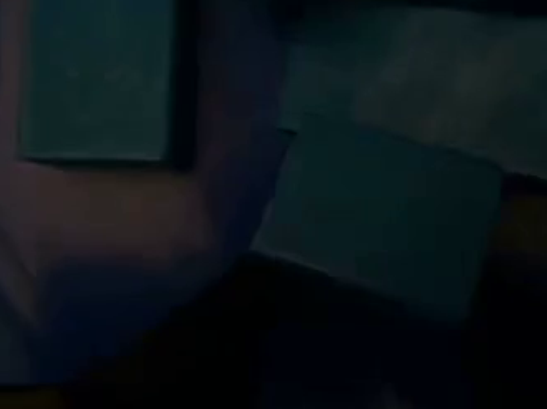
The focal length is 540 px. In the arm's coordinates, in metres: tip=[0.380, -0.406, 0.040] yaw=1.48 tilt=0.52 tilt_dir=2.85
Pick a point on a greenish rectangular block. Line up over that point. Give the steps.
Greenish rectangular block: at (380, 216)
Going straight down, the gripper lands at: (356, 270)
Error right in the image ≈ -0.002 m
Error up in the image ≈ 0.009 m
Image right, in the arm's axes = (cos(yaw), sin(yaw)) = (cos(1.48), sin(1.48)) = (0.091, 0.996)
Image up, in the arm's axes = (-sin(yaw), cos(yaw)) = (-0.996, 0.091)
Move = error right × image right + error up × image up = -0.002 × (0.091, 0.996) + 0.009 × (-0.996, 0.091) = (-0.009, -0.001) m
New position = tip + move = (0.380, -0.406) + (-0.009, -0.001) = (0.371, -0.407) m
Length of the move = √((-0.009)² + (-0.001)²) = 0.009 m
Lined up before moving (within 0.02 m)? 0.009 < 0.02, so yes
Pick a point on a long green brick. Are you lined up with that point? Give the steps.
Long green brick: at (100, 85)
Going straight down, the gripper lands at: (356, 270)
Error right in the image ≈ -0.048 m
Error up in the image ≈ 0.032 m
Image right, in the arm's axes = (cos(yaw), sin(yaw)) = (cos(1.48), sin(1.48)) = (0.091, 0.996)
Image up, in the arm's axes = (-sin(yaw), cos(yaw)) = (-0.996, 0.091)
Move = error right × image right + error up × image up = -0.048 × (0.091, 0.996) + 0.032 × (-0.996, 0.091) = (-0.036, -0.045) m
New position = tip + move = (0.380, -0.406) + (-0.036, -0.045) = (0.344, -0.451) m
Length of the move = √((-0.036)² + (-0.045)²) = 0.058 m
Lined up (within 0.02 m)? 0.058 ≥ 0.02, so no
